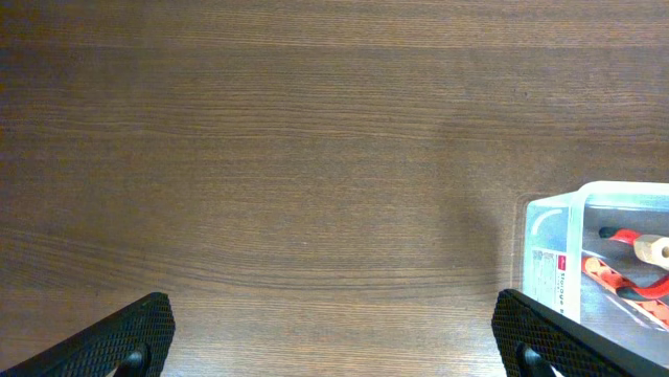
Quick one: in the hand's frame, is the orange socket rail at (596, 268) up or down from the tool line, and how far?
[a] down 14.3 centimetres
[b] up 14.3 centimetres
[a] down 14.3 centimetres

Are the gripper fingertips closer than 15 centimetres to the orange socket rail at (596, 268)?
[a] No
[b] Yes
[a] No

